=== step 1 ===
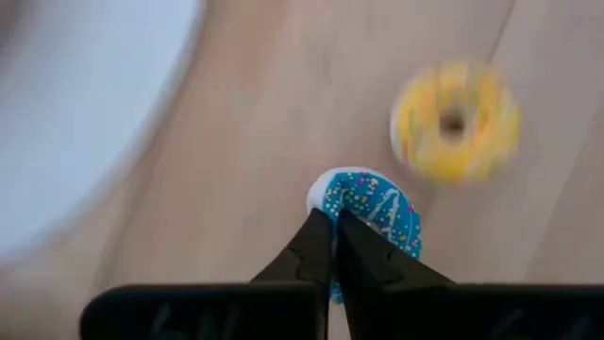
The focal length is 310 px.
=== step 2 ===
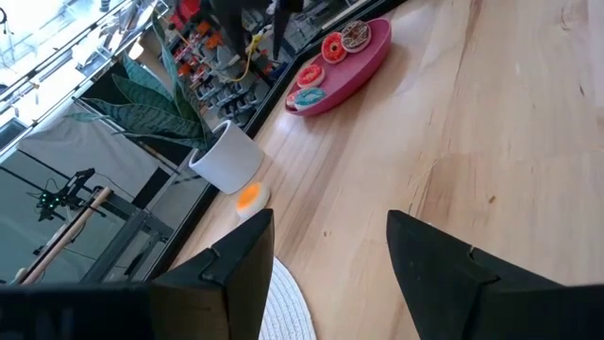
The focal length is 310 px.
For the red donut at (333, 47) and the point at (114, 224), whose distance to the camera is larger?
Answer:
the point at (114, 224)
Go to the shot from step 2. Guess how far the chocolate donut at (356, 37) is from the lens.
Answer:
18.9 inches
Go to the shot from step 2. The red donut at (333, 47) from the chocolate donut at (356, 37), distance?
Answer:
2.0 inches
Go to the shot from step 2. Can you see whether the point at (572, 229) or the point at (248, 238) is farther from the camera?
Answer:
the point at (572, 229)
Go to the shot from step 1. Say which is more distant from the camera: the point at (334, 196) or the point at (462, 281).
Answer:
the point at (462, 281)
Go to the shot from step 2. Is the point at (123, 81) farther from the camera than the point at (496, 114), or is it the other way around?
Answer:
the point at (123, 81)
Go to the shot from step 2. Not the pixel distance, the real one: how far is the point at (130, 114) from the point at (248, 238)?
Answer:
14.4 inches
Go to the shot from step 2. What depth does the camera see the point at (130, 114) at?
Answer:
14.7 inches
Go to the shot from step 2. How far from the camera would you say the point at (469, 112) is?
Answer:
9.6 inches
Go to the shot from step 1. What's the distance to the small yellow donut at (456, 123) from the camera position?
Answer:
4.7 inches
